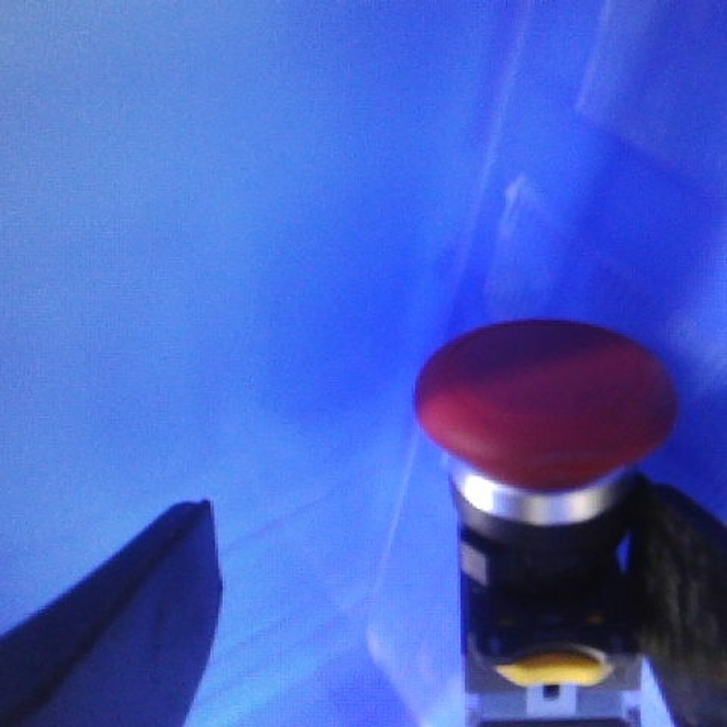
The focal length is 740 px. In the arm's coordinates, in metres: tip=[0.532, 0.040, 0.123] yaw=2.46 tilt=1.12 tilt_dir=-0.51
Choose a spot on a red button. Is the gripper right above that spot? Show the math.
Red button: at (549, 405)
Where the gripper would land: (671, 457)
Error right in the image ≈ 0.007 m (as if seen from straight overhead; perspective puts the point's pixel left of the landing spot)
Error up in the image ≈ 0.026 m
Image right, in the arm's axes = (cos(yaw), sin(yaw)) = (cos(2.46), sin(2.46)) = (-0.777, 0.630)
Image up, in the arm's axes = (-sin(yaw), cos(yaw)) = (-0.630, -0.777)
Move = error right × image right + error up × image up = 0.007 × (-0.777, 0.630) + 0.026 × (-0.630, -0.777) = (-0.022, -0.016) m
New position = tip + move = (0.532, 0.040) + (-0.022, -0.016) = (0.510, 0.024) m
Distance to move = √((-0.022)² + (-0.016)²) = 0.027 m
Lined up (within 0.02 m)? 0.027 ≥ 0.02, so no
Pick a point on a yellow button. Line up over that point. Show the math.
Yellow button: at (582, 667)
Where the gripper would land: (671, 457)
Error right in the image ≈ 0.023 m (as if seen from straight overhead; perspective puts the point's pixel left of the landing spot)
Error up in the image ≈ -0.007 m
Image right, in the arm's axes = (cos(yaw), sin(yaw)) = (cos(2.46), sin(2.46)) = (-0.777, 0.630)
Image up, in the arm's axes = (-sin(yaw), cos(yaw)) = (-0.630, -0.777)
Move = error right × image right + error up × image up = 0.023 × (-0.777, 0.630) + (-0.007) × (-0.630, -0.777) = (-0.013, 0.020) m
New position = tip + move = (0.532, 0.040) + (-0.013, 0.020) = (0.519, 0.060) m
Distance to move = √((-0.013)² + 0.020²) = 0.024 m
Lined up already (within 0.02 m)? 0.024 ≥ 0.02, so no
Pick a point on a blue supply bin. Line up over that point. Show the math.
Blue supply bin: at (215, 220)
Where the gripper would land: (671, 457)
Error right in the image ≈ -0.027 m
Error up in the image ≈ 0.049 m
Image right, in the arm's axes = (cos(yaw), sin(yaw)) = (cos(2.46), sin(2.46)) = (-0.777, 0.630)
Image up, in the arm's axes = (-sin(yaw), cos(yaw)) = (-0.630, -0.777)
Move = error right × image right + error up × image up = -0.027 × (-0.777, 0.630) + 0.049 × (-0.630, -0.777) = (-0.010, -0.055) m
New position = tip + move = (0.532, 0.040) + (-0.010, -0.055) = (0.522, -0.015) m
Distance to move = √((-0.010)² + (-0.055)²) = 0.056 m
Lined up already (within 0.02 m)? 0.056 ≥ 0.02, so no
